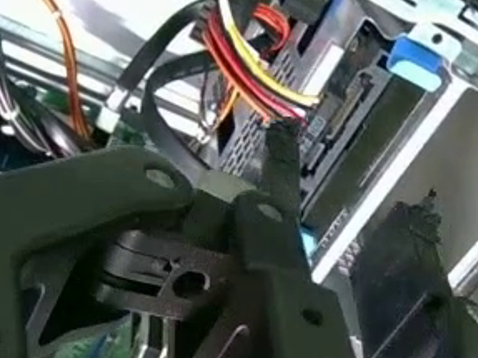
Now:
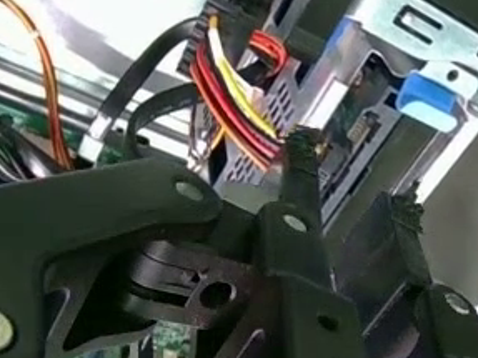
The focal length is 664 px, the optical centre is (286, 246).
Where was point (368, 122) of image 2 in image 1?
[363, 83]
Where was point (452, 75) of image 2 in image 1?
[436, 38]
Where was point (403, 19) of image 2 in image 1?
out of view
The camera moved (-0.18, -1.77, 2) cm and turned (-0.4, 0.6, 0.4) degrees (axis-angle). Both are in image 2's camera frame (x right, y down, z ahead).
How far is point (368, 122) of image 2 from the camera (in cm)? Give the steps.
In image 1: (363, 83)
Lens distortion: small
Without the rotation = (363, 83) rotated by (0.4, -0.6, -0.4) degrees = (355, 78)
Parallax in y = 78 - 122 = -44 px
Pixels from centre = 78 - 246 = -168 px
Depth = (focal length * move down - pixels from centre * move ahead) / parallax = (664 * (-1.77) - (-168) * 2) / (-44) = (-1175.28 - (-336)) / (-44) = -839.28 / (-44) = 19.1 cm
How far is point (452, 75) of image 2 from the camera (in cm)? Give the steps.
In image 1: (436, 38)
Lens distortion: small
Without the rotation = (436, 38) rotated by (0.4, -0.6, -0.4) degrees = (428, 32)
Parallax in y = 32 - 75 = -43 px
Pixels from centre = 32 - 246 = -214 px
Depth = (focal length * move down - pixels from centre * move ahead) / parallax = (664 * (-1.77) - (-214) * 2) / (-43) = (-1175.28 - (-428)) / (-43) = -747.28 / (-43) = 17.4 cm
